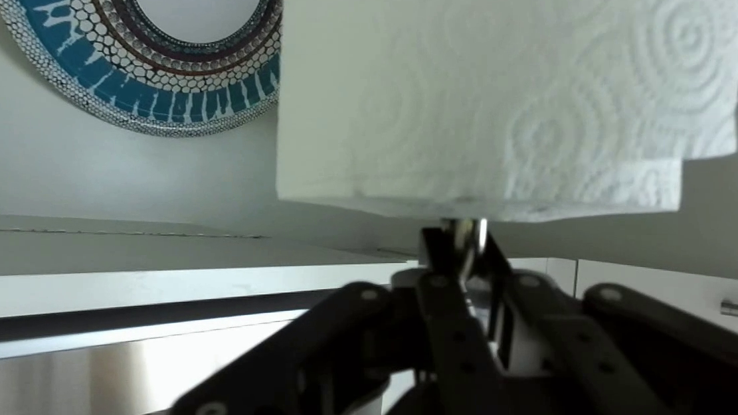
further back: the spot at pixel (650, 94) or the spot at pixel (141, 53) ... the spot at pixel (141, 53)
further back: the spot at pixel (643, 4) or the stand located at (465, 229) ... the stand located at (465, 229)
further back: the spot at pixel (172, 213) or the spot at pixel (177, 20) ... the spot at pixel (172, 213)
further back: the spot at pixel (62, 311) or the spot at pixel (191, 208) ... the spot at pixel (191, 208)
